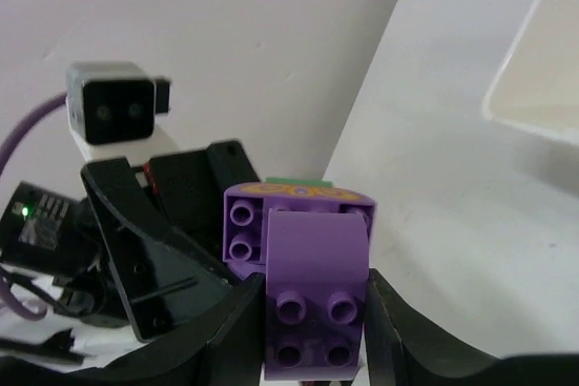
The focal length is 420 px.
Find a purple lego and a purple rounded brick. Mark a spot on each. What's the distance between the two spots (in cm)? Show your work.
Purple lego: at (318, 250), depth ≈ 12.6 cm
Purple rounded brick: at (290, 305), depth ≈ 12.6 cm
Difference across the image ≈ 1.9 cm
Depth difference = 12.6 - 12.6 = 0.0 cm
Distance = sqrt(difference across the image^2 + depth difference^2) = sqrt(1.9^2 + 0.0^2) = 1.9 cm
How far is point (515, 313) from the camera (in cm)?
30.2
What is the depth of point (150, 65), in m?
0.64
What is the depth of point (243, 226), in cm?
17.2
